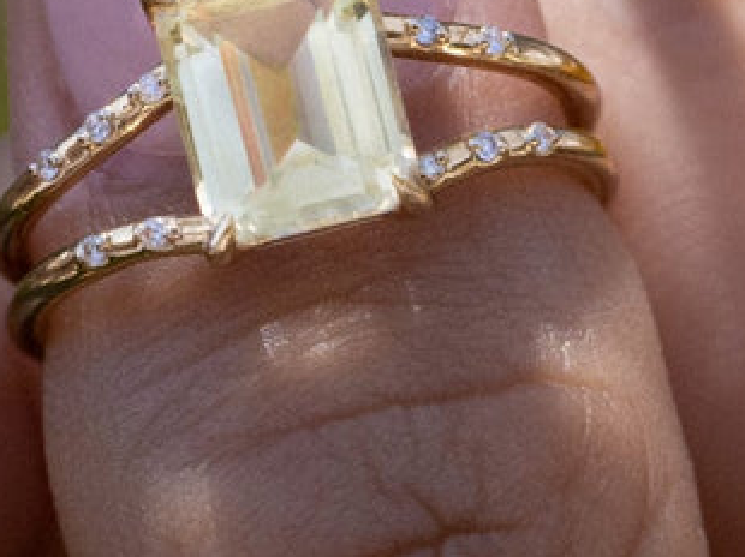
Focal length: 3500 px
The longest side of the thin gold band located at 205,241 is approximately 1.9 cm.
The distance of the yellow gemstone located at 284,92 from the gold ring located at 284,118 is about 0.1 cm.
